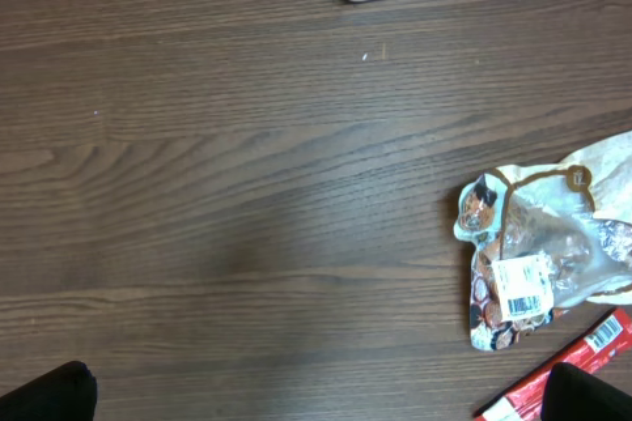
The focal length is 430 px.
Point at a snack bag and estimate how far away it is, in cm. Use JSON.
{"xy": [597, 228], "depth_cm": 34.4}
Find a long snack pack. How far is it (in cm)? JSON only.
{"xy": [615, 335], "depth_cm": 35.8}
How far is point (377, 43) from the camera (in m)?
0.360
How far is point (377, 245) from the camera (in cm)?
36.5
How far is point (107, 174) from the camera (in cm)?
36.3
